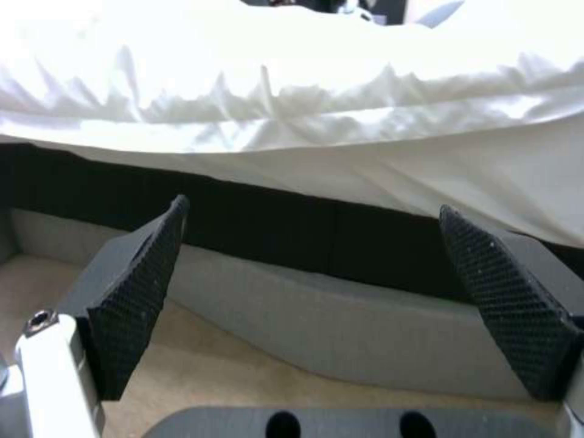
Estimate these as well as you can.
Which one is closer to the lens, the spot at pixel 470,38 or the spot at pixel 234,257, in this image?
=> spot at pixel 470,38
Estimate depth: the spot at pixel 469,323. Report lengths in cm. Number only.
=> 59.0
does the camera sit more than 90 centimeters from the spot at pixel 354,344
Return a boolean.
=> false
